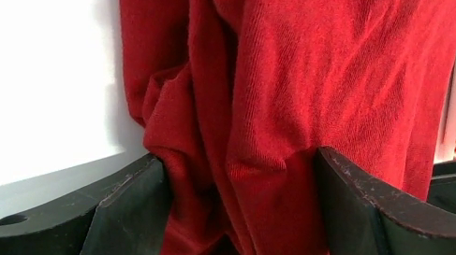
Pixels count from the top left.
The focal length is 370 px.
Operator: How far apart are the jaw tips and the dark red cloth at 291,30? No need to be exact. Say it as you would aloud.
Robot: six centimetres
